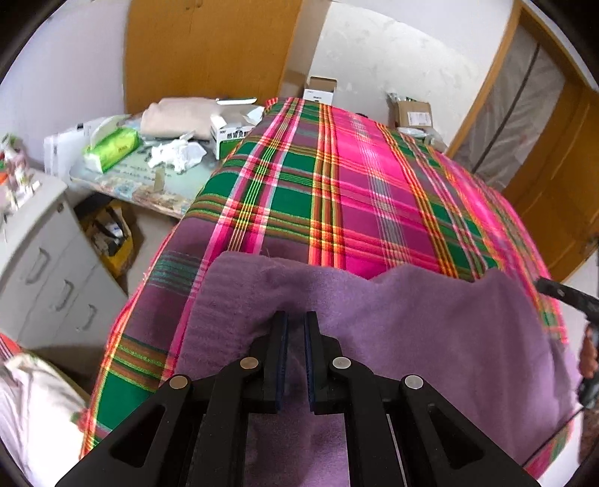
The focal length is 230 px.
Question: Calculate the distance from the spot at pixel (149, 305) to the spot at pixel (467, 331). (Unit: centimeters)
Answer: 24.6 centimeters

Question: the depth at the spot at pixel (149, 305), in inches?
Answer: 5.0 inches

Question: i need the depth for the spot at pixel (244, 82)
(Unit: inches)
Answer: 25.9 inches

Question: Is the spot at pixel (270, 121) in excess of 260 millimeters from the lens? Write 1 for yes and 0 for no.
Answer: 1

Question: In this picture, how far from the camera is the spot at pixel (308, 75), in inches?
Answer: 39.7 inches

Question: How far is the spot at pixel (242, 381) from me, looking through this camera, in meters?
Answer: 0.067 meters

